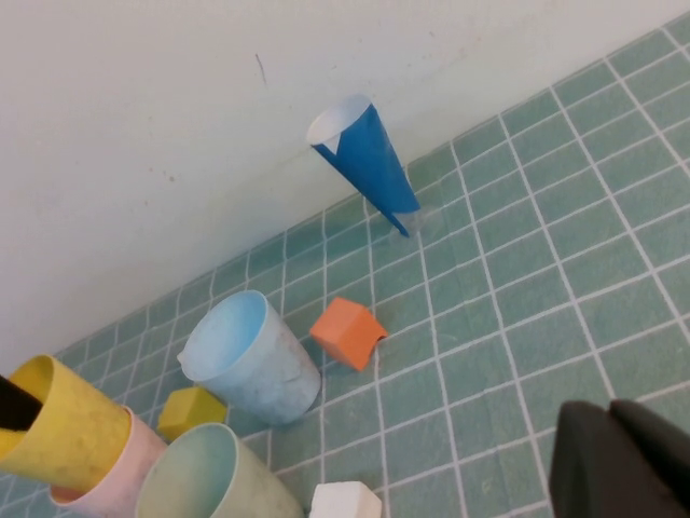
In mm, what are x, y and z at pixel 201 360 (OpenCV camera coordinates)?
(-98, 66, 471)

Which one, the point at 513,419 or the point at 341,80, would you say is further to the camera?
the point at 341,80

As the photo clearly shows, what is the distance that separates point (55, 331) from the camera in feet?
2.443

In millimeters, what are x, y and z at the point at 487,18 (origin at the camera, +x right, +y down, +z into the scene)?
(125, -208, 545)

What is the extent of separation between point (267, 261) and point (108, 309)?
207 mm

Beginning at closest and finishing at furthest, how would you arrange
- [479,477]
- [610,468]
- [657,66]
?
1. [610,468]
2. [479,477]
3. [657,66]

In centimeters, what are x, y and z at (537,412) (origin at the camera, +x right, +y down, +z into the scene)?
(12.0, 8.6, 39.3)

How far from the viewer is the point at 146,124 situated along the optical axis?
1.891ft

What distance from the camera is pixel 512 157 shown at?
0.551 metres

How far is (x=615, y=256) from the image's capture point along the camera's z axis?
435 millimetres

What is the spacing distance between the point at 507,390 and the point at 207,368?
0.680 ft

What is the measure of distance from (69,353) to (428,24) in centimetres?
53.4

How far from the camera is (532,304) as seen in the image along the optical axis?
446 millimetres

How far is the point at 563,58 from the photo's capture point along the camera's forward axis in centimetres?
57.2

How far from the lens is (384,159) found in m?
0.490

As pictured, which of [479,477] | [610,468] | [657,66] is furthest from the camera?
[657,66]

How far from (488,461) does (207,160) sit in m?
0.371

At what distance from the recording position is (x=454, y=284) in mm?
495

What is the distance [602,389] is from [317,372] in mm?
201

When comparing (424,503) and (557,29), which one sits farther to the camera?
(557,29)

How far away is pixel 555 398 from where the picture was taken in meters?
0.392

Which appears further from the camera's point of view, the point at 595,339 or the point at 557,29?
the point at 557,29

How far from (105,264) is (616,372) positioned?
0.509 meters
